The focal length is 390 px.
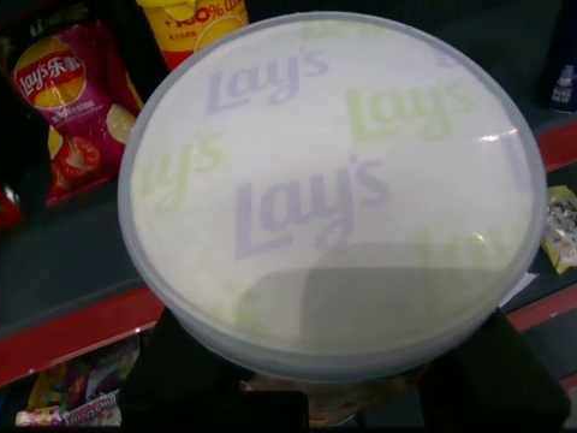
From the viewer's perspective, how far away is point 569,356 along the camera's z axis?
3.297ft

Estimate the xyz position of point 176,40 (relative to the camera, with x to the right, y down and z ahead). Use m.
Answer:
(-0.073, -0.113, 0.252)

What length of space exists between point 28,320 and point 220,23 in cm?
30.1

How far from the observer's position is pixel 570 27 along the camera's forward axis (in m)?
0.371

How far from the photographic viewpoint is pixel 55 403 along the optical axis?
0.715 metres

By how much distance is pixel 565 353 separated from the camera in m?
1.010

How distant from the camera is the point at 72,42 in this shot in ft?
1.404

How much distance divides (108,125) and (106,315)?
220mm

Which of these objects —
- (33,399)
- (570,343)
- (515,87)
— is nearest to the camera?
(515,87)

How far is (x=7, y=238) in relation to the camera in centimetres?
43.9

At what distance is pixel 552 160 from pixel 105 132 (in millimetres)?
478

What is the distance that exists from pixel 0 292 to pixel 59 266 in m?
0.059

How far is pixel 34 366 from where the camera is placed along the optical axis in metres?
0.343

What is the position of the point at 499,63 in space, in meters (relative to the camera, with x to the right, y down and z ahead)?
(0.266, -0.193, 0.490)

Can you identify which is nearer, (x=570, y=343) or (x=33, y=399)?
(x=33, y=399)

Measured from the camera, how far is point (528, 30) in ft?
1.759
